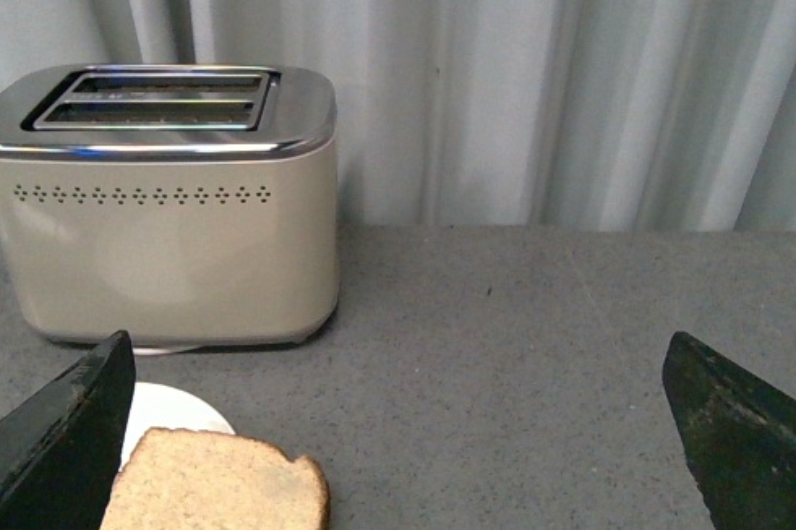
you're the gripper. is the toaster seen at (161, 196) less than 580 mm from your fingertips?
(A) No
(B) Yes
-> B
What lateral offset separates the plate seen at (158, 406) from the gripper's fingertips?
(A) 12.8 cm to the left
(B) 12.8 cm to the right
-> A
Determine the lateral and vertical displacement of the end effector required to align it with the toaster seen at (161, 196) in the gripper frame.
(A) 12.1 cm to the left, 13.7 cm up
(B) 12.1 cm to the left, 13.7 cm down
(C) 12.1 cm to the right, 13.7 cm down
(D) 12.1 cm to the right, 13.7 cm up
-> B
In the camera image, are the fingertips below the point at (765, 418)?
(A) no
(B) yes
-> A
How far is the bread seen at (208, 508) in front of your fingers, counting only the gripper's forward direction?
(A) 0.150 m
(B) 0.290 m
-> A
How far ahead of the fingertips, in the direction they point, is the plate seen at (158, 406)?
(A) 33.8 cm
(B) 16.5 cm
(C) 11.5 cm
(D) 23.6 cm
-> D
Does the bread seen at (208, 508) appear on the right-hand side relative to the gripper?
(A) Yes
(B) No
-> B
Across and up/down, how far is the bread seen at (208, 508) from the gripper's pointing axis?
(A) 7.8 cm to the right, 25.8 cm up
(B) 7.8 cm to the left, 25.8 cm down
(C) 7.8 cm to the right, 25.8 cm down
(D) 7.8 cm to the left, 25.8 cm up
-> B
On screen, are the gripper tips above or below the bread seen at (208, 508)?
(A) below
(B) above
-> B
